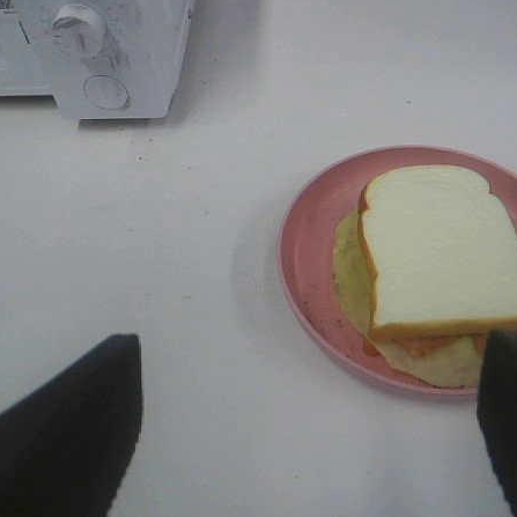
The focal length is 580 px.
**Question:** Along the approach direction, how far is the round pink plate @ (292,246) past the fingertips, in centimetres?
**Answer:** About 29.4 centimetres along the axis.

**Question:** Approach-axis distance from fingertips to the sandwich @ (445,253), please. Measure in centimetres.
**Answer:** 24.1 centimetres or so.

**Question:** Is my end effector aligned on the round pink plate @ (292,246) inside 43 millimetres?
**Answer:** no

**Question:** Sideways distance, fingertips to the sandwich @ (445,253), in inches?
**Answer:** Close to 3.7 inches right.

